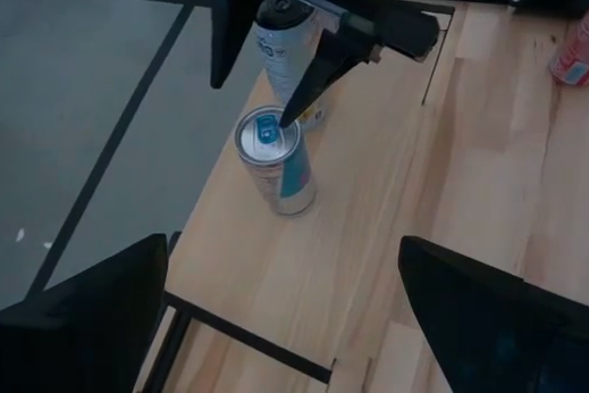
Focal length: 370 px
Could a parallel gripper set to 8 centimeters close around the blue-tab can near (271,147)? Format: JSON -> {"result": true}
